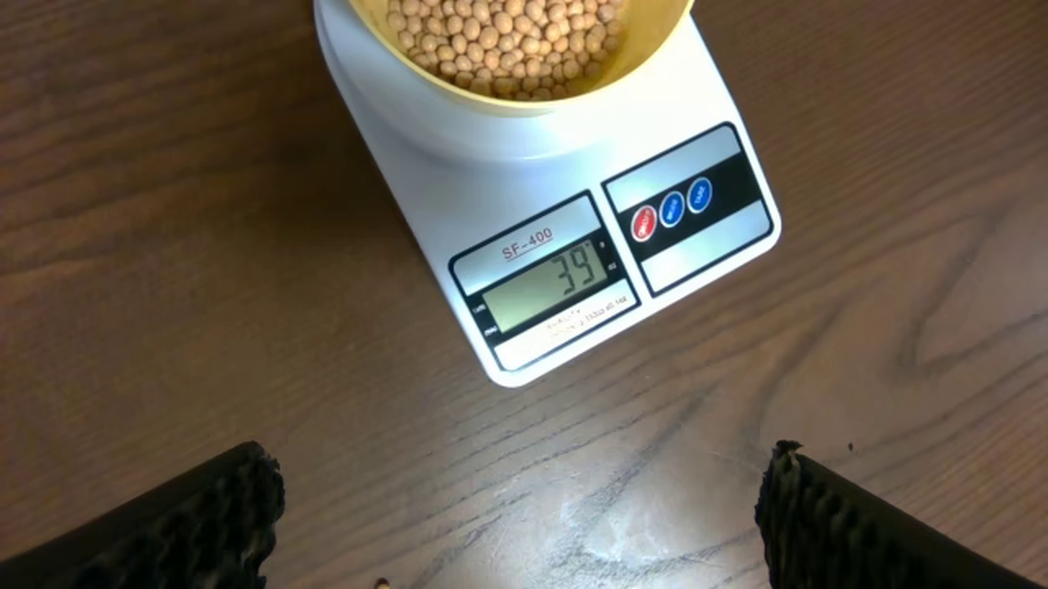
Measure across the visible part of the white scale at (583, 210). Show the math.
True size ≈ 15.0 cm
Opposite edges: (398, 203), (706, 49)
Apparent size = √((706 − 398)² + (203 − 49)²) = 344 px
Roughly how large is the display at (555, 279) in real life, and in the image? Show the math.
True size ≈ 5.1 cm
Opposite edges: (492, 312), (598, 258)
Apparent size = √((598 − 492)² + (312 − 258)²) = 119 px
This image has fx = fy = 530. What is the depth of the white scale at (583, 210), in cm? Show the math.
Depth = focal length × true size / apparent size = 530 × 15.0 / 344 = 23.1 cm
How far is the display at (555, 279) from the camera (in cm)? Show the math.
Depth = focal length × true size / apparent size = 530 × 5.1 / 119 = 22.7 cm
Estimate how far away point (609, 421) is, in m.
0.246
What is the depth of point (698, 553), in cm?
25.1
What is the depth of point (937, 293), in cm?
27.2
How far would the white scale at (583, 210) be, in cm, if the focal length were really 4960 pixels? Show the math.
Depth = focal length × true size / apparent size = 4960 × 15.0 / 344 = 216.3 cm
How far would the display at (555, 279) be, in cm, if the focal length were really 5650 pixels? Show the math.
Depth = focal length × true size / apparent size = 5650 × 5.1 / 119 = 242.1 cm
